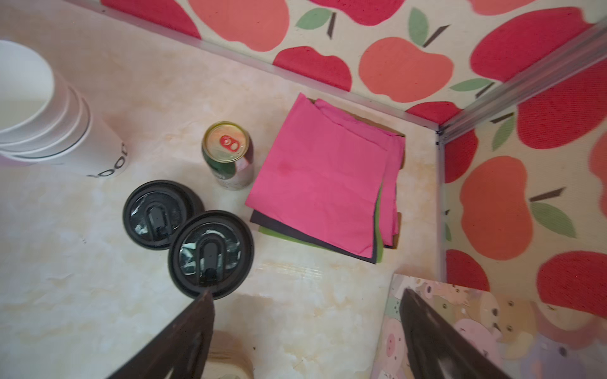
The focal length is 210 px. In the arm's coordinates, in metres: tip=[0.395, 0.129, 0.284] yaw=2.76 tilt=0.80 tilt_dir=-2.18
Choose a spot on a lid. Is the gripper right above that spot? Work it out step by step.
Lid: at (163, 203)
Where the gripper would land: (266, 265)
Offset right in the image ≈ -0.142 m
Offset up in the image ≈ 0.078 m
Image right, in the arm's axes = (cos(yaw), sin(yaw)) = (cos(2.76), sin(2.76)) = (-0.928, 0.372)
Image up, in the arm's axes = (-sin(yaw), cos(yaw)) = (-0.372, -0.928)
Move = offset right × image right + offset up × image up = -0.142 × (-0.928, 0.372) + 0.078 × (-0.372, -0.928) = (0.103, -0.125) m
Goal = tip + move = (0.395, 0.129) + (0.103, -0.125) = (0.498, 0.004) m
Distance to move = √(0.103² + (-0.125)²) = 0.162 m
Lined up (within 0.02 m)? 0.162 ≥ 0.02, so no
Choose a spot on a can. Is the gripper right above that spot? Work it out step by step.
Can: at (226, 141)
Where the gripper would land: (266, 265)
Offset right in the image ≈ -0.063 m
Offset up in the image ≈ 0.144 m
Image right, in the arm's axes = (cos(yaw), sin(yaw)) = (cos(2.76), sin(2.76)) = (-0.928, 0.372)
Image up, in the arm's axes = (-sin(yaw), cos(yaw)) = (-0.372, -0.928)
Move = offset right × image right + offset up × image up = -0.063 × (-0.928, 0.372) + 0.144 × (-0.372, -0.928) = (0.005, -0.157) m
Goal = tip + move = (0.395, 0.129) + (0.005, -0.157) = (0.400, -0.028) m
Distance to move = √(0.005² + (-0.157)²) = 0.157 m
Lined up (within 0.02 m)? 0.157 ≥ 0.02, so no
